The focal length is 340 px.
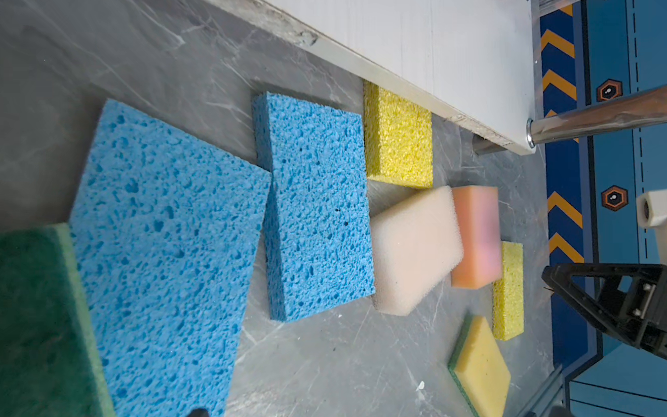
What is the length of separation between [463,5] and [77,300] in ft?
0.956

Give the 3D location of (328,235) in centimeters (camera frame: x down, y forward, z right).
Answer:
(1.7, 21.7, -0.2)

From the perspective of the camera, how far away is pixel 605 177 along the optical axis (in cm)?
61.0

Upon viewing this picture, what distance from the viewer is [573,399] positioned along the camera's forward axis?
622 millimetres

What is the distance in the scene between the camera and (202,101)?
19.0 centimetres

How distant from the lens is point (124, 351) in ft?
0.476

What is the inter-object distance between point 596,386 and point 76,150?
0.845 meters

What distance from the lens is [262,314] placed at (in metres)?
0.200

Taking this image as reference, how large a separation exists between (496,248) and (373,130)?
209 millimetres

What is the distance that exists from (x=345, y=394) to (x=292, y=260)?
0.110 metres

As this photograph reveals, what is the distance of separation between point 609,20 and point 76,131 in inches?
34.01

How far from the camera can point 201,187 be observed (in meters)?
0.170

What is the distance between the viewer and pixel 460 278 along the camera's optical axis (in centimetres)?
33.9

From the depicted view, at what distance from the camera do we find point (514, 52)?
1.130ft

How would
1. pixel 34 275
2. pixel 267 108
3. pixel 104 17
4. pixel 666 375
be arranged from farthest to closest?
pixel 666 375 > pixel 267 108 > pixel 104 17 > pixel 34 275

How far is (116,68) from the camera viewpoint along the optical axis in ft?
0.547

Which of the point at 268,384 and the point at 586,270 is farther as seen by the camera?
the point at 586,270

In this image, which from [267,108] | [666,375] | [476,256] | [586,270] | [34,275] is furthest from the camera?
[666,375]

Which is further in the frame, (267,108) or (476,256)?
(476,256)

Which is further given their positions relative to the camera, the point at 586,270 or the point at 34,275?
the point at 586,270

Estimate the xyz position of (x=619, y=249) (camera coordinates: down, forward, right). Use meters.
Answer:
(0.073, 0.586, 0.555)

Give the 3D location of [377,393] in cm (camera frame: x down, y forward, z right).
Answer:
(13.8, 25.9, 3.5)

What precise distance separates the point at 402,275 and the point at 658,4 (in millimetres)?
751
